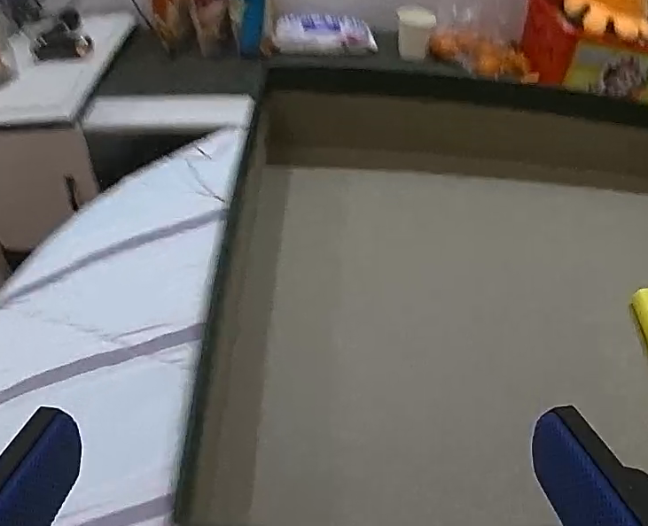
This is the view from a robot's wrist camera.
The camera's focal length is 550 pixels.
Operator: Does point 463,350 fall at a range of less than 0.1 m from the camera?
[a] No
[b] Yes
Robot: [a] No
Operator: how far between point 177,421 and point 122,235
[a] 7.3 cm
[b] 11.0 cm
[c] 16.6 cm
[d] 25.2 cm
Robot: [b] 11.0 cm
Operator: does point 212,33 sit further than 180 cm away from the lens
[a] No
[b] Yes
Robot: [a] No
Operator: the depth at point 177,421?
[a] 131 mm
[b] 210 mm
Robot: [b] 210 mm
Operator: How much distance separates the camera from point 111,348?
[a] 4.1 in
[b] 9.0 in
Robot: [b] 9.0 in
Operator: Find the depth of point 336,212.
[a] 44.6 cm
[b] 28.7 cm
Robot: [b] 28.7 cm
